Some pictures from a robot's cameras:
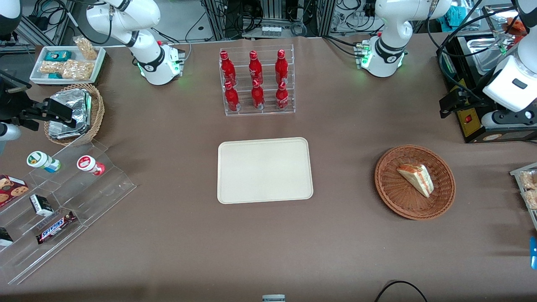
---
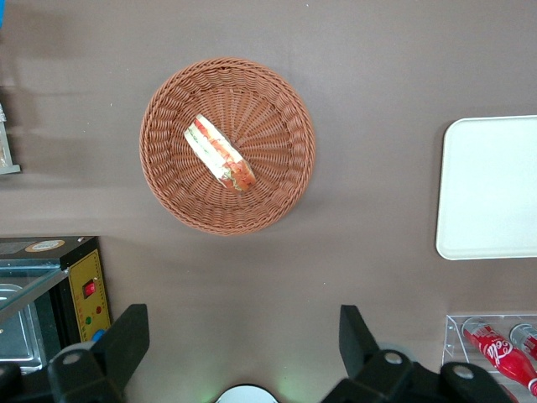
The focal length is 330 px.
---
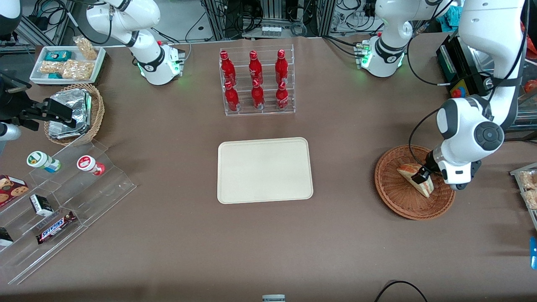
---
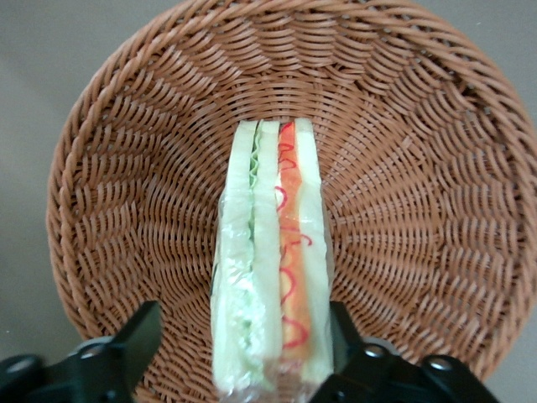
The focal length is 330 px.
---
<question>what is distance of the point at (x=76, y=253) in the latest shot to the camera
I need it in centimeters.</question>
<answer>About 20.4 cm</answer>
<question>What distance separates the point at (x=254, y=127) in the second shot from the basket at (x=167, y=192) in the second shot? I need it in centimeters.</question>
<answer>About 19.2 cm</answer>
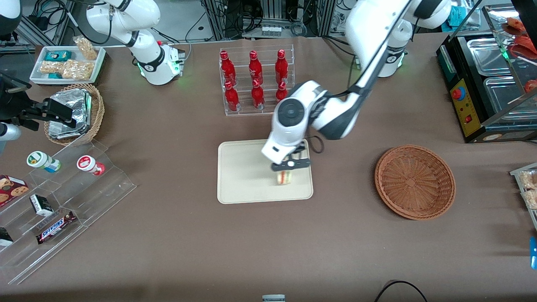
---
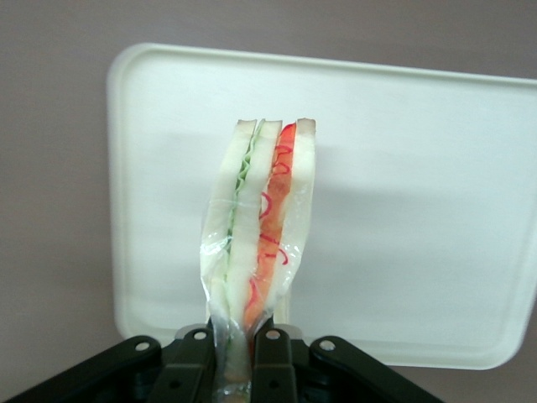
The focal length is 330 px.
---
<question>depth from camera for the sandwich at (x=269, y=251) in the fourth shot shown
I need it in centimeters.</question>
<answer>About 14.8 cm</answer>
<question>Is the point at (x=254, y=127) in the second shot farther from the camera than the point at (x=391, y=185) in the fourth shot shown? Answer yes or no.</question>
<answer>Yes</answer>
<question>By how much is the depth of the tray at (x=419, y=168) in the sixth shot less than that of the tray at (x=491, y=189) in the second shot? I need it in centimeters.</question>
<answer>32.3 cm</answer>
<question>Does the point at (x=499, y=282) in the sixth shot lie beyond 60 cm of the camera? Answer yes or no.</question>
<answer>No</answer>
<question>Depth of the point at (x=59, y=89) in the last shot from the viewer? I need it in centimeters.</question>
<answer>About 25.7 cm</answer>
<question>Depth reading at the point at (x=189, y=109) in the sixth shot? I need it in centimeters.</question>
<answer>About 26.1 cm</answer>
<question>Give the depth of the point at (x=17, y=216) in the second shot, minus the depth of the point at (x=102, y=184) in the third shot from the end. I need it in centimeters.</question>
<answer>42.8 cm</answer>
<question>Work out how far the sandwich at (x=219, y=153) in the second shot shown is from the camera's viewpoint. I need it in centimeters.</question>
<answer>About 49.0 cm</answer>
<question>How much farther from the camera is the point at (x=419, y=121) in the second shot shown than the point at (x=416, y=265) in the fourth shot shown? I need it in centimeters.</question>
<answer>34.4 cm</answer>
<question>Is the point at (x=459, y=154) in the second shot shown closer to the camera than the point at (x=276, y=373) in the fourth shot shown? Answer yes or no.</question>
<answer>No</answer>
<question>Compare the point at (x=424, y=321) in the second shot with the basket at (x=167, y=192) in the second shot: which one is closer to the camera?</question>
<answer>The basket at (x=167, y=192) in the second shot</answer>
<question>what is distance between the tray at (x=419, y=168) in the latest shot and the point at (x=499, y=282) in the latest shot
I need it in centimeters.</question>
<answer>About 13.8 cm</answer>
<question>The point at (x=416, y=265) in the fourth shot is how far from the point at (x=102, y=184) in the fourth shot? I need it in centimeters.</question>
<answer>About 22.1 cm</answer>
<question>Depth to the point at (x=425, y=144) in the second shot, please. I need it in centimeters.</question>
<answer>About 58.4 cm</answer>
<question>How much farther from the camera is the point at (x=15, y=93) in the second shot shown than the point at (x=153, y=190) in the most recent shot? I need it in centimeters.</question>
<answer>30.6 cm</answer>
